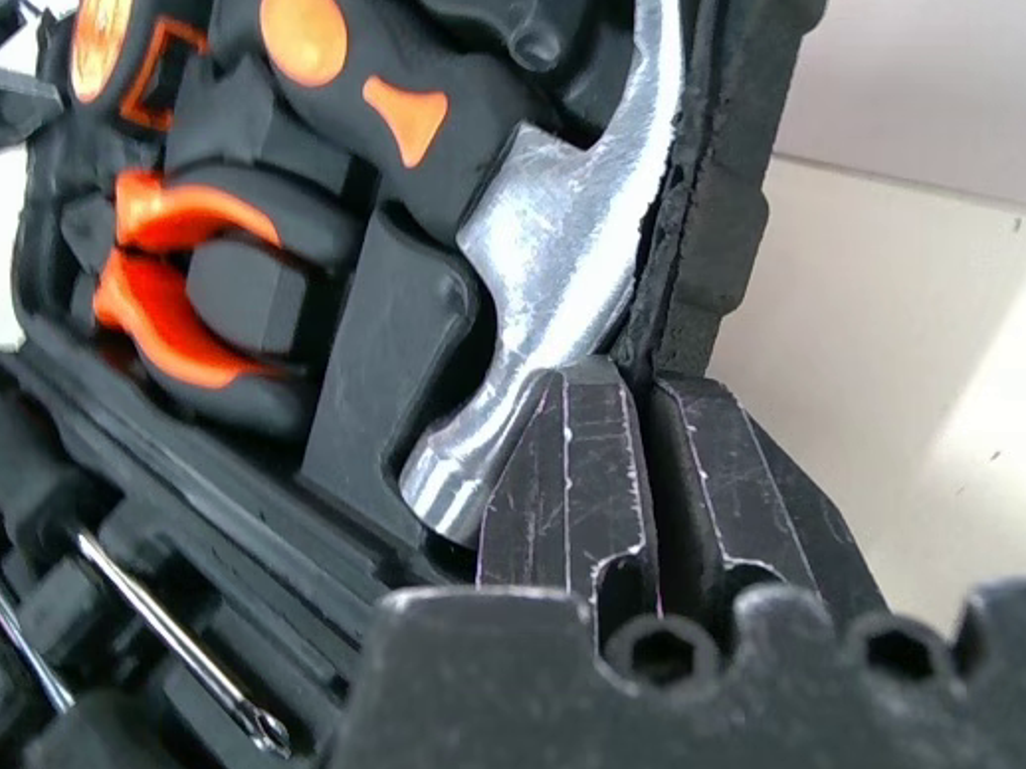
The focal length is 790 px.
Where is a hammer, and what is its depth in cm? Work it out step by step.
Position in the image: (565, 270)
Edges: (416, 514), (681, 0)
Size in pixels = sqrt((681 - 416)**2 + (514 - 0)**2) = 578 px
True size ~ 8.4 cm
Depth = focal length * true size / size in pixels = 790 * 8.4 / 578 = 11.5 cm
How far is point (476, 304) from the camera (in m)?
0.127
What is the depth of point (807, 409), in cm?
13.9
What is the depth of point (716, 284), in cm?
10.0
